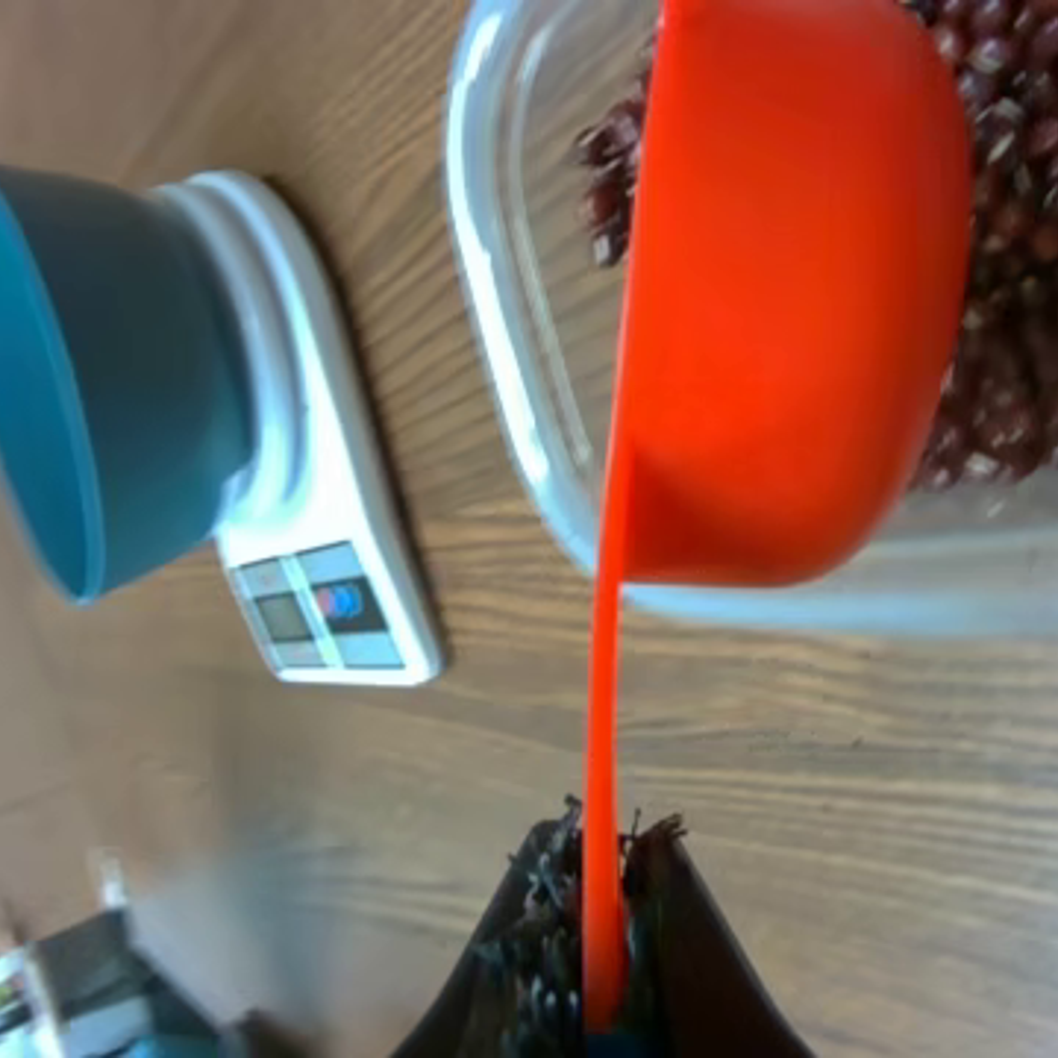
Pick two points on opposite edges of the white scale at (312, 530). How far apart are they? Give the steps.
True span ≈ 21.5 cm
Edge pixels: (202, 174), (355, 684)
Span in pixels = √((355 - 202)² + (684 - 174)²) = 532 px
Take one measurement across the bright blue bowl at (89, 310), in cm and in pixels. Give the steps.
True span ≈ 13.8 cm
Edge pixels: (43, 173), (171, 558)
Span in pixels = √((171 - 43)² + (558 - 173)²) = 406 px
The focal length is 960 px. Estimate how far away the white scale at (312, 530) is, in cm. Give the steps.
Distance from the camera = focal length · true span / span in pixels = 960 · 21.5 / 532 = 38.8 cm
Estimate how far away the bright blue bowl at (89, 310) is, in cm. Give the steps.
Distance from the camera = focal length · true span / span in pixels = 960 · 13.8 / 406 = 32.6 cm
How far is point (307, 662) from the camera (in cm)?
44.2
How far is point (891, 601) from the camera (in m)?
0.13
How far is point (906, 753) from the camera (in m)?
0.23
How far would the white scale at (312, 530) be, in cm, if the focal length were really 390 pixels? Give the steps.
Distance from the camera = focal length · true span / span in pixels = 390 · 21.5 / 532 = 15.8 cm
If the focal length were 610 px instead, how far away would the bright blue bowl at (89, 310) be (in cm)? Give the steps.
Distance from the camera = focal length · true span / span in pixels = 610 · 13.8 / 406 = 20.7 cm
